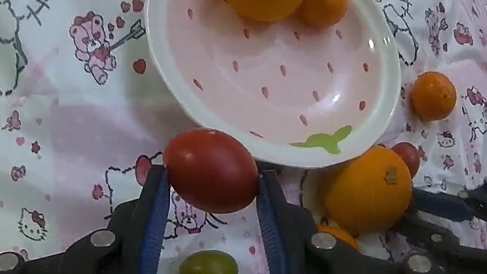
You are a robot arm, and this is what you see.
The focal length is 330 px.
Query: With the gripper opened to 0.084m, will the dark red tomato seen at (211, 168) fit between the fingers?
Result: yes
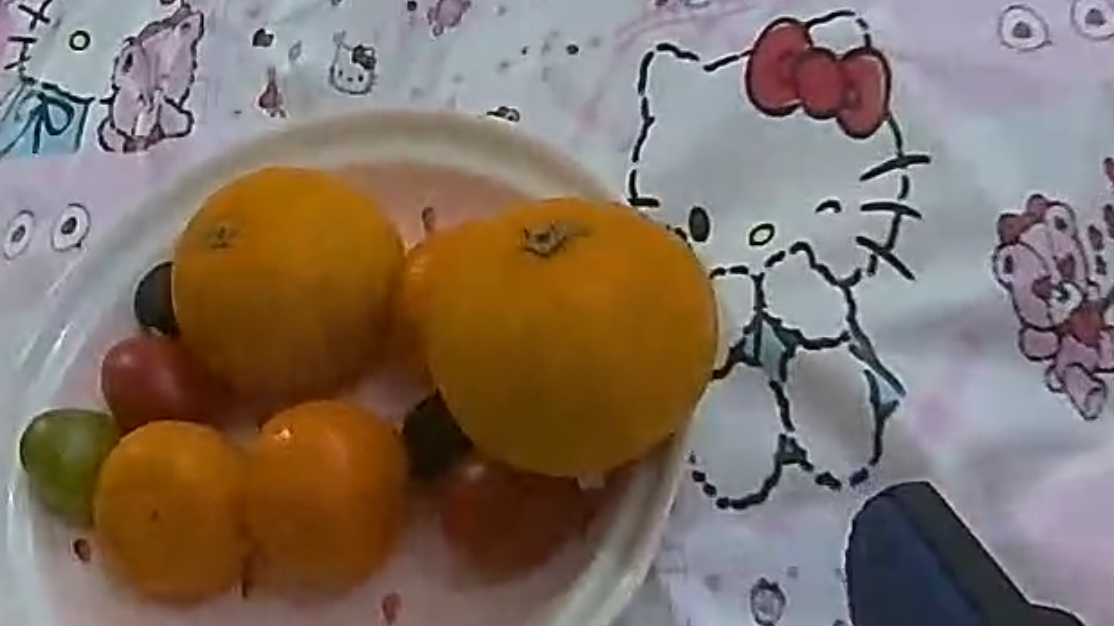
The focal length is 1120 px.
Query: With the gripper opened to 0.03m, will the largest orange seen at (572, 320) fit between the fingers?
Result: no
